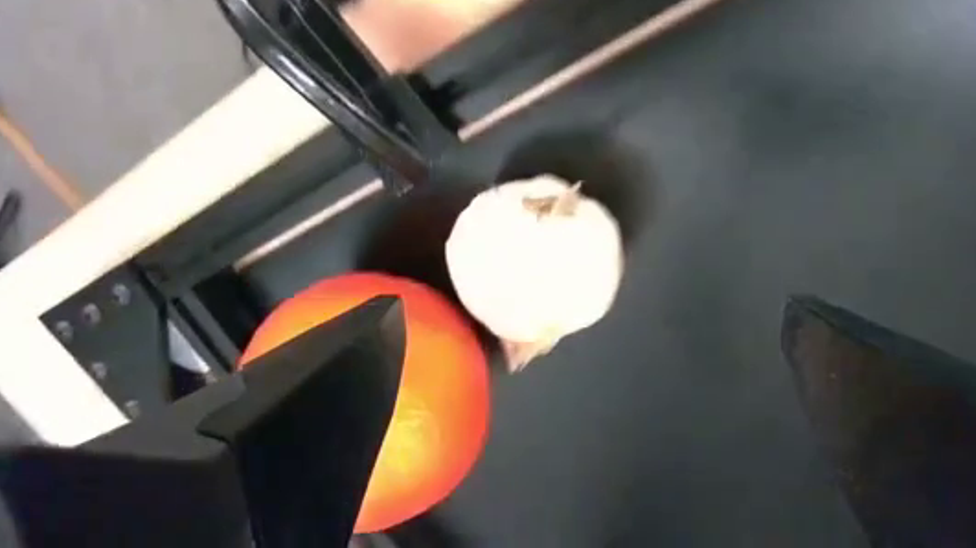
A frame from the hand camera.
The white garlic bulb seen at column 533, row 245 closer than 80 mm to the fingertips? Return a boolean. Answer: true
